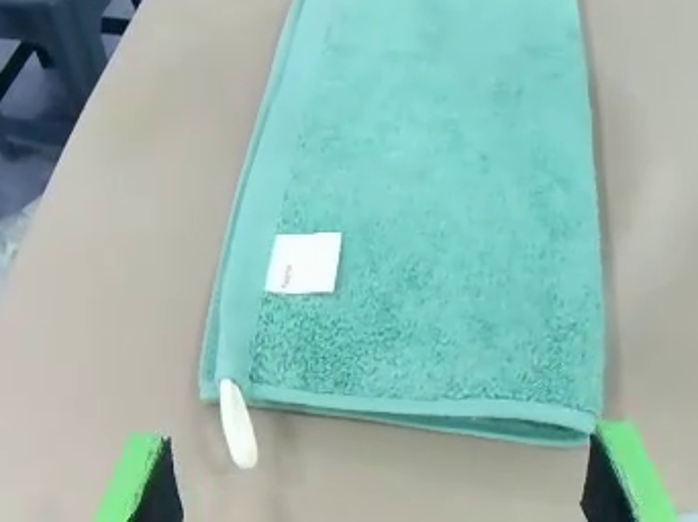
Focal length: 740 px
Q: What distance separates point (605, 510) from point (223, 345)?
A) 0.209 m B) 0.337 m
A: A
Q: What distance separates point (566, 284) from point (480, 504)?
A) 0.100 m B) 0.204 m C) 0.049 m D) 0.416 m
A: A
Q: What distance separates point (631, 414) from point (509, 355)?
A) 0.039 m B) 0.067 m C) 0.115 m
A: B
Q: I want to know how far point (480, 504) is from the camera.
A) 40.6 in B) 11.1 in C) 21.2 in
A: B
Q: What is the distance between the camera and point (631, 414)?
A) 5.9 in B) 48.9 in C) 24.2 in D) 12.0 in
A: D
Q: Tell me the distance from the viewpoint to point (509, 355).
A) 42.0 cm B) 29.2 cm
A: B
